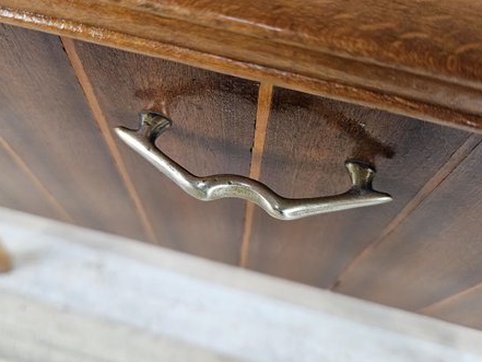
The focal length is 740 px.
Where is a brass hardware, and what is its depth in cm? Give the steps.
Location: (248, 184)
Opposite edges: (117, 133), (390, 199)
Size in the image = √((390 - 117)² + (199 - 133)²) = 281 px
True size ≈ 11.0 cm
Distance = focal length × true size / size in the image = 740 × 11.0 / 281 = 29.0 cm
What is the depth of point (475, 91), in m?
0.228
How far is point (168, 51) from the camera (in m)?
0.243
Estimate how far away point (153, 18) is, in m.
0.234
